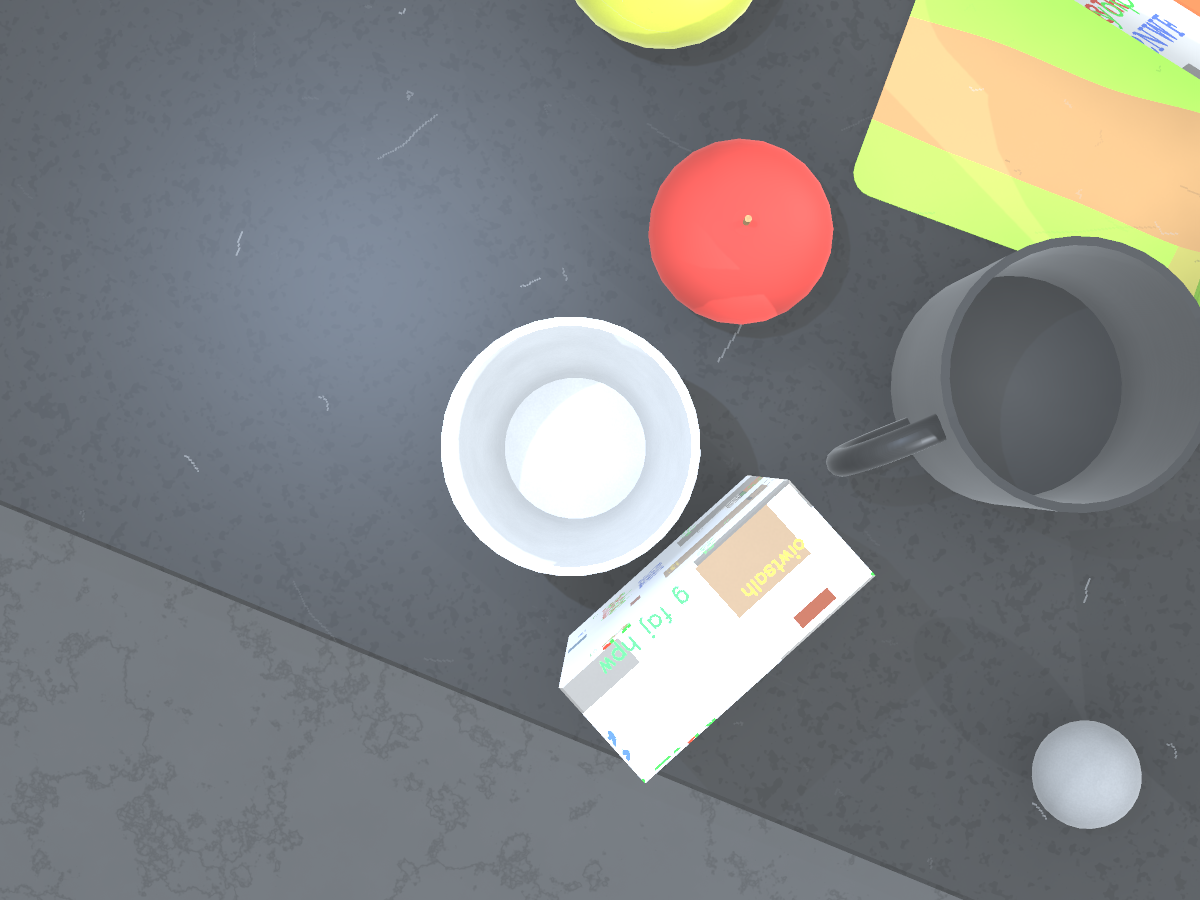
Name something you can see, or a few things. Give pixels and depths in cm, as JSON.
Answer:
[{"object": "box", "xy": [708, 620], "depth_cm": 59.3}, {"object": "mug", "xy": [1047, 381], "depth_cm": 76.4}]

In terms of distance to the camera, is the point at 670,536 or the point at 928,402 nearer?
the point at 928,402

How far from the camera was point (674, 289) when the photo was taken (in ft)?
2.39

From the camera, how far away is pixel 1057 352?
2.506ft

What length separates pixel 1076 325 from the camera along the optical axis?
2.506 feet

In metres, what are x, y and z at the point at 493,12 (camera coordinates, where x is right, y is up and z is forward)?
(-0.041, 0.168, 0.769)

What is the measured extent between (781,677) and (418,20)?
287mm

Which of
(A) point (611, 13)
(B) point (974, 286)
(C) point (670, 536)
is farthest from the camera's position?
(C) point (670, 536)

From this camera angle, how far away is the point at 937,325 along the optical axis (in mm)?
683

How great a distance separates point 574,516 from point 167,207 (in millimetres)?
196

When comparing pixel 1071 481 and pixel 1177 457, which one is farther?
pixel 1071 481

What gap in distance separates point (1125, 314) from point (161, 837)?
1.18 meters

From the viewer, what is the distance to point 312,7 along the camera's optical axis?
76.9 cm

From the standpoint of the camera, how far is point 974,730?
767 mm

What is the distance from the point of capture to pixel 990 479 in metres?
0.65

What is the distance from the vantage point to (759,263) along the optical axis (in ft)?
2.32

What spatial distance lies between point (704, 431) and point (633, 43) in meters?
0.15

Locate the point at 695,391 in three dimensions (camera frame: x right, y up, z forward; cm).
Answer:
(3.7, 2.2, 76.8)
